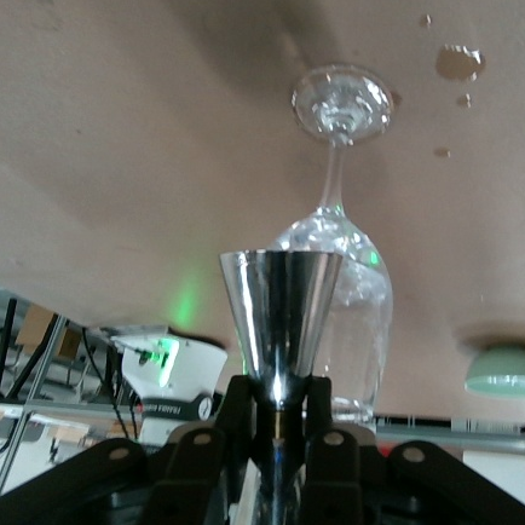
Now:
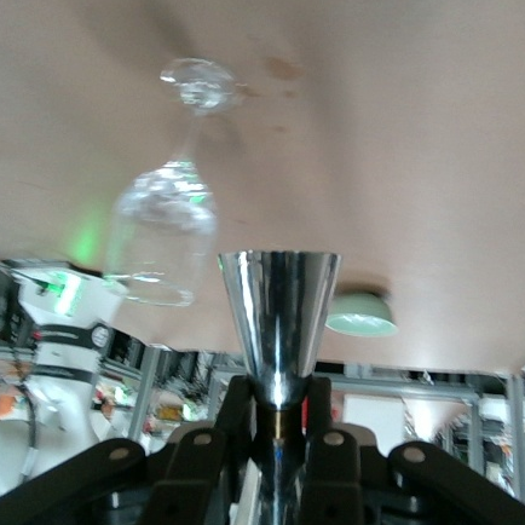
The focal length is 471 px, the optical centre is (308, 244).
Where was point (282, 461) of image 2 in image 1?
moved
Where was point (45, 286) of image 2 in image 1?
[145, 354]
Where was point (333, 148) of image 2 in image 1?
[511, 170]
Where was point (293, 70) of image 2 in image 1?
[475, 63]
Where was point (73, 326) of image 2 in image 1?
[175, 398]
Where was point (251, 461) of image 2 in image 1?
moved
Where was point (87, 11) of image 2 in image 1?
[197, 18]
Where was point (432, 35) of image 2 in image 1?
out of view
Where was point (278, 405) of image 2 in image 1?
moved
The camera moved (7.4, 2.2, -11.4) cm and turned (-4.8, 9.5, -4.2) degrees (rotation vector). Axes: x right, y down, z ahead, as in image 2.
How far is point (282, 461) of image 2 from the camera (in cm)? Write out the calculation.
Same point in image 1: it moved, so can't triangulate
Depth ~ 14.1 cm
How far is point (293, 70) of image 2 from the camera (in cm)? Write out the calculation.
Same point in image 1: (475, 63)
Lens distortion: small
With the camera's turn undone = (475, 63) rotated by (4.8, -9.5, 4.2) degrees = (409, 36)
Shift in x = 409 - 293 = 116 px
Pixels from centre = 409 - 308 = 101 px
Depth = (focal length * move right - pixels from centre * move ahead) / shift = (471 * 7.4 - 101 * (-11.4)) / 116 = (3485.4 - (-1151.4)) / 116 = 4636.8 / 116 = 40.0 cm
